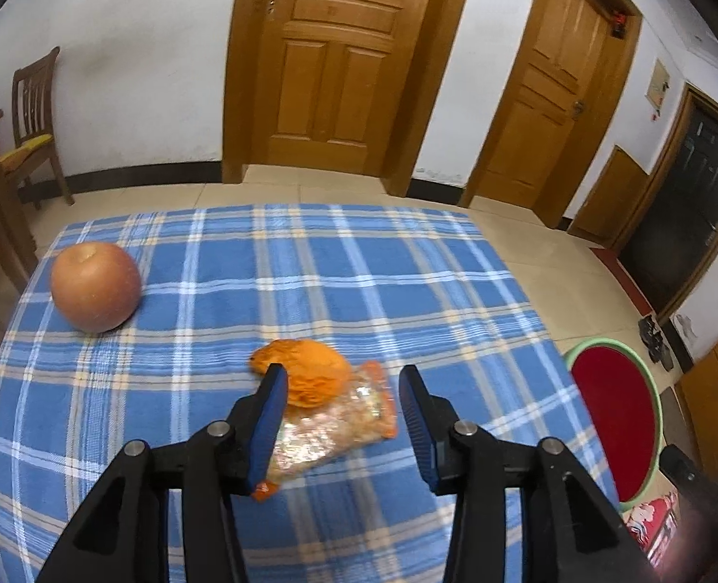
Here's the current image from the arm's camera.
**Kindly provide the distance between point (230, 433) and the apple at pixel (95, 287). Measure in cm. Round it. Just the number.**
16

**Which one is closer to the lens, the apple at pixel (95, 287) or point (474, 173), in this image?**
apple at pixel (95, 287)

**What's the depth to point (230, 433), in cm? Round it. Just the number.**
7

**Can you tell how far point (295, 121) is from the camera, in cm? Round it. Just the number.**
141

